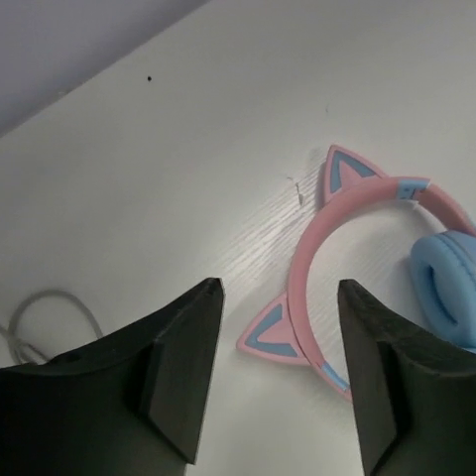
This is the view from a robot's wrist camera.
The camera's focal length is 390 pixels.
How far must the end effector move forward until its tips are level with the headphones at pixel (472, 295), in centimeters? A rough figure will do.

4 cm

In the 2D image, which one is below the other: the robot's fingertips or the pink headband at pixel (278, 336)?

the pink headband at pixel (278, 336)

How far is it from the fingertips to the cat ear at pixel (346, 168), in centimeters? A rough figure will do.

18 cm

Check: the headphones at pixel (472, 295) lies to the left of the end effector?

nope

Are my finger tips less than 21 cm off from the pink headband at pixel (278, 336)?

yep

